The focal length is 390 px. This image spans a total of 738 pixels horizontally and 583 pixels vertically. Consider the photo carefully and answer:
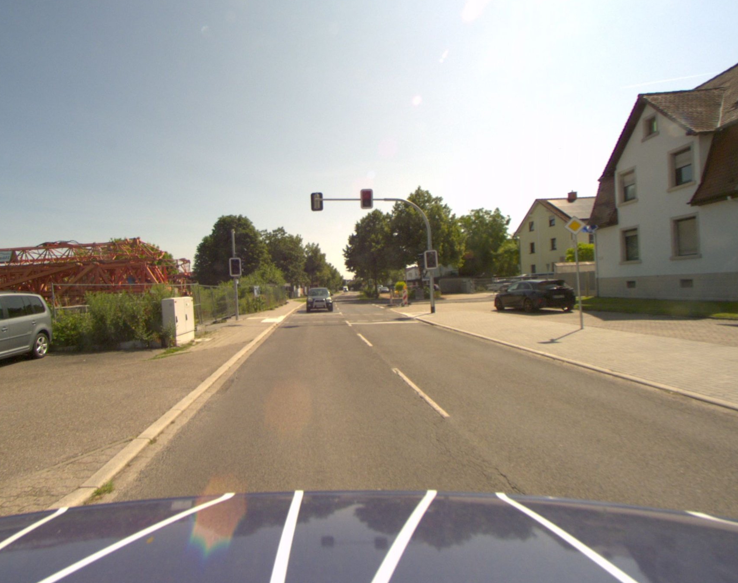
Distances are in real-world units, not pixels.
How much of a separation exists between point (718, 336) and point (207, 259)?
72859 mm

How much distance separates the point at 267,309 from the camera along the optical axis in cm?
2884

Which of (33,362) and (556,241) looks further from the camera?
(556,241)

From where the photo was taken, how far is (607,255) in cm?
2509

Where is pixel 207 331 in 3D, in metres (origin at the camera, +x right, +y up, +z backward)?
(-6.91, -1.72, -15.68)

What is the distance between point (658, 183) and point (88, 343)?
2486cm

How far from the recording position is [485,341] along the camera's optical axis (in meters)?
12.2

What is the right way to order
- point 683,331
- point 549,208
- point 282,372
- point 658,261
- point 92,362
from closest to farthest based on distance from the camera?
1. point 282,372
2. point 92,362
3. point 683,331
4. point 658,261
5. point 549,208

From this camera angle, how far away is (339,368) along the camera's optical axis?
8.28 meters

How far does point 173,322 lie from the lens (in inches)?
411

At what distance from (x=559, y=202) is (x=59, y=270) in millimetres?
52938

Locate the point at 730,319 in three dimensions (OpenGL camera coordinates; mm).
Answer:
(10664, -869, -14105)

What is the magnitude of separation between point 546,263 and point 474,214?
65.3 ft

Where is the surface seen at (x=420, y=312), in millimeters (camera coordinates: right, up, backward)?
(2818, -1297, -24796)

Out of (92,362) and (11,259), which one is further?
(11,259)

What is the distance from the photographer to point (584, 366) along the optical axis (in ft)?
28.5

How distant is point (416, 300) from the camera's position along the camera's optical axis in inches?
1652

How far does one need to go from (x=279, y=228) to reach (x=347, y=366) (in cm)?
7060

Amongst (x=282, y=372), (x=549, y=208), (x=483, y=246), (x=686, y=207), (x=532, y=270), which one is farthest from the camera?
(x=483, y=246)

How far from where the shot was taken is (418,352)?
1050 centimetres

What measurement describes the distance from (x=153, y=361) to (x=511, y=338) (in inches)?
400

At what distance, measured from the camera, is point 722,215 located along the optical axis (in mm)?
18291
